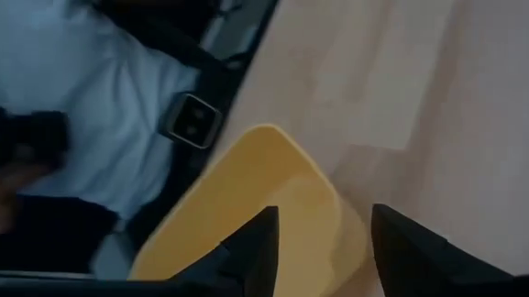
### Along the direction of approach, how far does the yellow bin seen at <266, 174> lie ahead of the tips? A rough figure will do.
12 cm

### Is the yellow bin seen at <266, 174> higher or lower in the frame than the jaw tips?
Higher

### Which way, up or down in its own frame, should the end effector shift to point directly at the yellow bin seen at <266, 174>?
Down

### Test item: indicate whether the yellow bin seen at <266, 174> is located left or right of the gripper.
Left

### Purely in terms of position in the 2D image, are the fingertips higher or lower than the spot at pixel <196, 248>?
Higher

